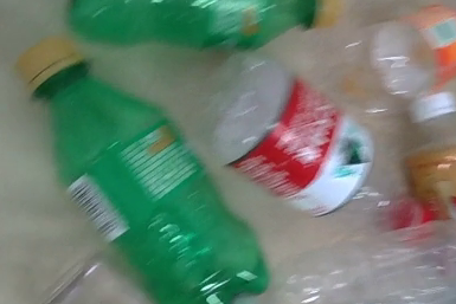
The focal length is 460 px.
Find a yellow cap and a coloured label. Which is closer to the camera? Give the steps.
Yellow cap: at (56, 53), depth ≈ 21.4 cm
Coloured label: at (313, 160), depth ≈ 24.0 cm
Comparison: 21.4 < 24.0
Answer: yellow cap
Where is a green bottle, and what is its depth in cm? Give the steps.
Location: (142, 187)
Edge pixels: (33, 47), (231, 299)
Size in pixels = √((231 - 33)² + (299 - 47)²) = 320 px
Physical size ≈ 15.1 cm
Depth = focal length · physical size / size in pixels = 460 · 15.1 / 320 = 21.7 cm
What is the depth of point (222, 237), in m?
0.22
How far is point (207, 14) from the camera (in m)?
0.24
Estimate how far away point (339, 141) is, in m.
0.25
